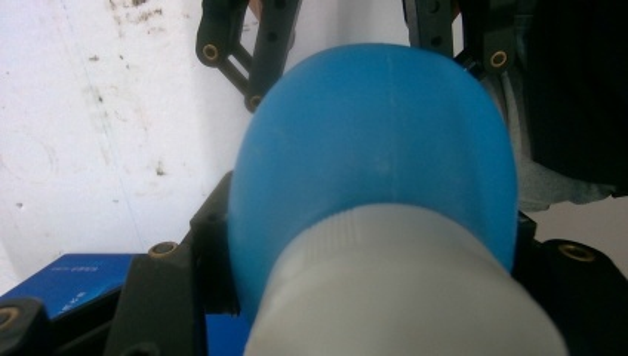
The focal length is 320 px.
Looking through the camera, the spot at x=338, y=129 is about 7.7cm away.
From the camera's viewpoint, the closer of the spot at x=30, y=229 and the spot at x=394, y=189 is the spot at x=394, y=189.
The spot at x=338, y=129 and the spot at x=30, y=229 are 38.4cm apart.
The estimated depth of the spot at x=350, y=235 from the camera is 6.2cm.
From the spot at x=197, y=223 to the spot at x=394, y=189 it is 5.6cm.
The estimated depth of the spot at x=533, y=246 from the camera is 8.7cm.
